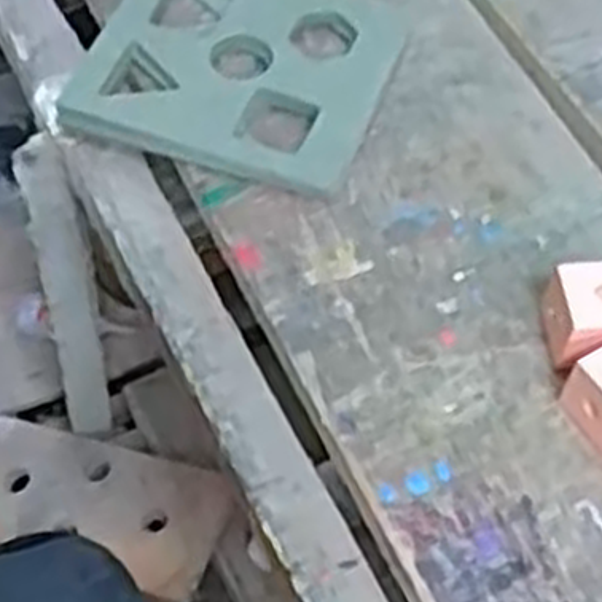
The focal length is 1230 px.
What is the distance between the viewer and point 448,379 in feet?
1.67

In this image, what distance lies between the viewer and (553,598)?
1.497ft

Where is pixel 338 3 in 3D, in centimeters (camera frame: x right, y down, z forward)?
(1.8, -14.9, 62.5)

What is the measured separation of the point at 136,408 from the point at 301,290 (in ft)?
1.16

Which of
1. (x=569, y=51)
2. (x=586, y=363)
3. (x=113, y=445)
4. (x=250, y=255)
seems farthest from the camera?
(x=113, y=445)

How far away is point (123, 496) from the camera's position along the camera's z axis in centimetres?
80.1

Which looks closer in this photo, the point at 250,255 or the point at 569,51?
the point at 250,255

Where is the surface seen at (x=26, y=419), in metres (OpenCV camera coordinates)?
(-0.198, 0.086, 0.873)

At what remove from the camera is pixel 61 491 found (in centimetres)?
81.4

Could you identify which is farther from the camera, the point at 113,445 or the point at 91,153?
the point at 113,445

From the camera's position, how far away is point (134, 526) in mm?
788

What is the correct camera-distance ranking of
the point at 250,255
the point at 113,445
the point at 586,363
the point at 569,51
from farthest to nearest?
the point at 113,445 → the point at 569,51 → the point at 250,255 → the point at 586,363

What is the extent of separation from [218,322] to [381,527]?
130 millimetres

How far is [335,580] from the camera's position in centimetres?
48.0

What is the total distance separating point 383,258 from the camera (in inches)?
21.37

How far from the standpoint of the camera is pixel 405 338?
518 mm

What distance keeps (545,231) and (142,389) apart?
1.266 ft

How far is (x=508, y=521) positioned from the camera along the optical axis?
1.551 feet

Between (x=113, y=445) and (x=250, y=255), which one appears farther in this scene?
(x=113, y=445)

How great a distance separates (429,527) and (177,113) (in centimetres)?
22.8

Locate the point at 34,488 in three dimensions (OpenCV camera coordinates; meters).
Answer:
(-0.180, 0.127, 0.818)

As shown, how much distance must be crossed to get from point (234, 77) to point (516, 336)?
188 mm

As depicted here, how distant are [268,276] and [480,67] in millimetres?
165
